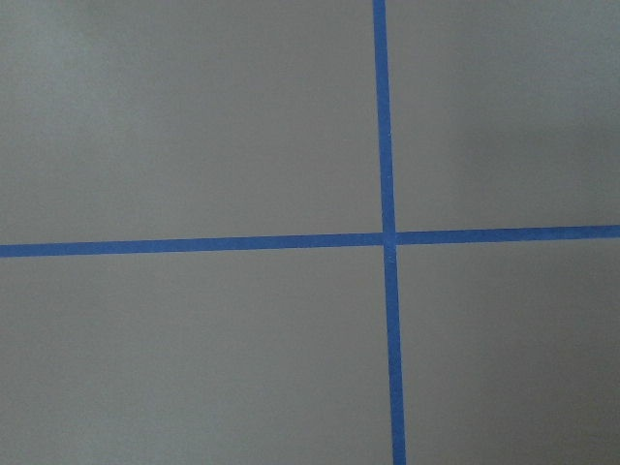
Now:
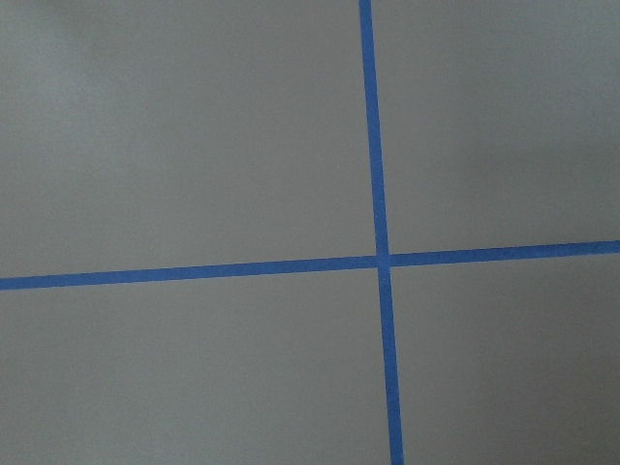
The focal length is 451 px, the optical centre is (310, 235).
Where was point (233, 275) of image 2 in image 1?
[235, 249]
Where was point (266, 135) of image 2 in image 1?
[273, 104]
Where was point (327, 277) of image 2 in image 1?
[332, 254]
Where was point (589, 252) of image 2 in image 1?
[597, 236]
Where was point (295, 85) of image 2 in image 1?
[305, 54]
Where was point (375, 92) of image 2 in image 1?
[387, 65]
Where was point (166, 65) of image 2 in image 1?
[169, 27]
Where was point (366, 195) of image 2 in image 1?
[374, 170]
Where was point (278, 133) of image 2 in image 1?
[285, 103]
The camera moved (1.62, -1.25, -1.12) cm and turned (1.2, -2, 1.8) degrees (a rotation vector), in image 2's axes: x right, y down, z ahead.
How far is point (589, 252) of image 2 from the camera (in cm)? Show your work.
Match in image 1: (597, 236)
Lens distortion: small
Without the rotation = (597, 236) rotated by (-1.2, 2, -1.8) degrees = (620, 236)
Shift in x = 620 - 589 = 31 px
Pixels from centre = 620 - 310 = 310 px
Depth = (focal length × move right - pixels from centre × move ahead) / shift = (451 × 1.62 - 310 × (-1.12)) / 31 = (730.62 - (-347.2)) / 31 = 1077.82 / 31 = 34.8 cm
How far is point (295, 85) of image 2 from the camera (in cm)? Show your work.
Match in image 1: (305, 54)
Lens distortion: small
Without the rotation = (305, 54) rotated by (-1.2, 2, -1.8) degrees = (315, 65)
Shift in x = 315 - 295 = 20 px
Pixels from centre = 315 - 310 = 5 px
Depth = (focal length × move right - pixels from centre × move ahead) / shift = (451 × 1.62 - 5 × (-1.12)) / 20 = (730.62 - (-5.6)) / 20 = 736.22 / 20 = 36.8 cm
